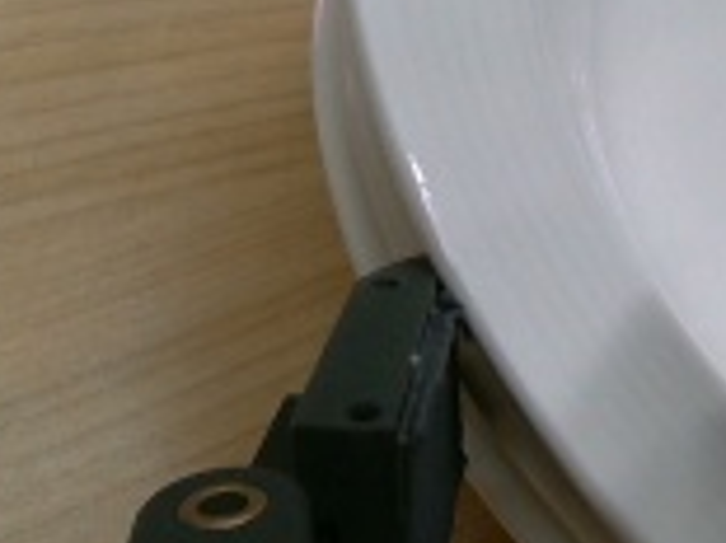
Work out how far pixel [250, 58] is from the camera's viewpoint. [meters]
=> 0.184 meters
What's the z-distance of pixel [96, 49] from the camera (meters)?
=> 0.175 meters
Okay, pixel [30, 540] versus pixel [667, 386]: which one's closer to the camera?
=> pixel [667, 386]
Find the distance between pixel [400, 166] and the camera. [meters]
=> 0.096 meters
